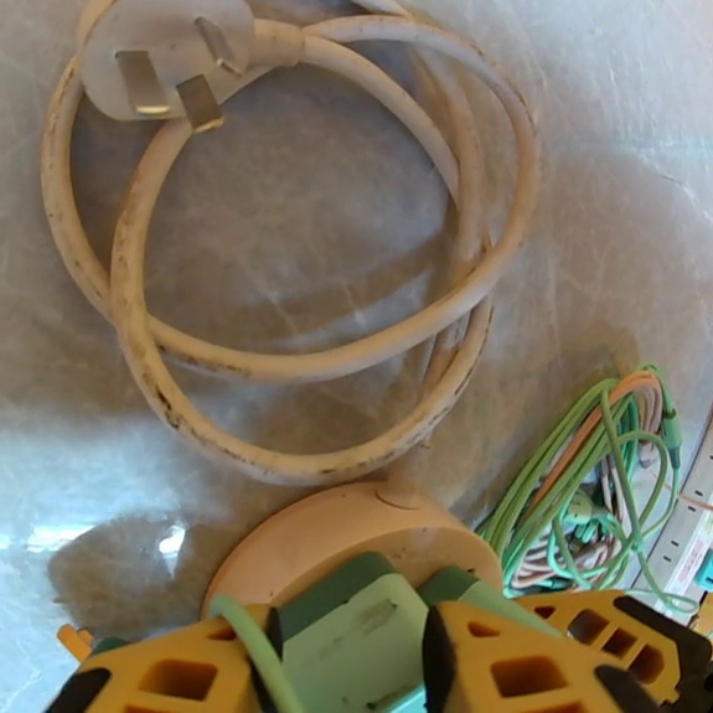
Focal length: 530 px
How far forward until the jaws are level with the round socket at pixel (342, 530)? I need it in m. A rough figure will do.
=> Looks like 0.04 m.
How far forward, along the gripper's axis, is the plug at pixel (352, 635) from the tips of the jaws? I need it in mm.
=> Estimated 8 mm.
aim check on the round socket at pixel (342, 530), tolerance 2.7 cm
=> yes
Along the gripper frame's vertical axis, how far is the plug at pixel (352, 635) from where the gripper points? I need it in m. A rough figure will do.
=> Move the gripper 0.02 m down.
